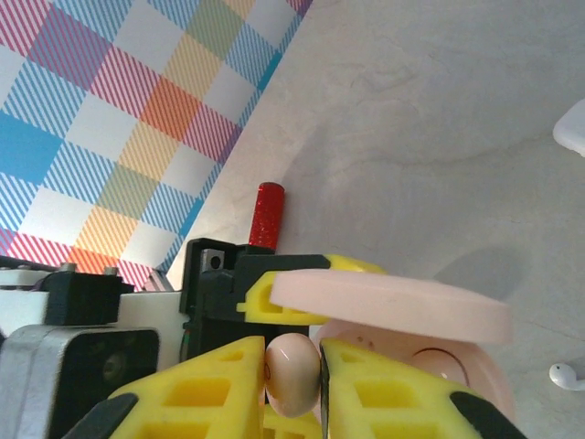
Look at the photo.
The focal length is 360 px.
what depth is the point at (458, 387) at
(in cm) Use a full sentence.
In this image, the depth of the point at (458, 387) is roughly 6.5 centimeters.
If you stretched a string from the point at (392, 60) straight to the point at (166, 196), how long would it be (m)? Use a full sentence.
Measured in 3D, the distance from the point at (392, 60) to the point at (166, 196) is 0.480 meters.
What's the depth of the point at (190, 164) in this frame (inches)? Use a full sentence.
The point at (190, 164) sits 28.5 inches from the camera.
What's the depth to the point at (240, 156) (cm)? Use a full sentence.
Relative to the camera, the point at (240, 156) sits at a depth of 66.9 centimeters.
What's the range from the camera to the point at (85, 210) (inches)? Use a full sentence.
The point at (85, 210) appears at a camera distance of 25.3 inches.
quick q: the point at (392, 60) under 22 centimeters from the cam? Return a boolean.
false
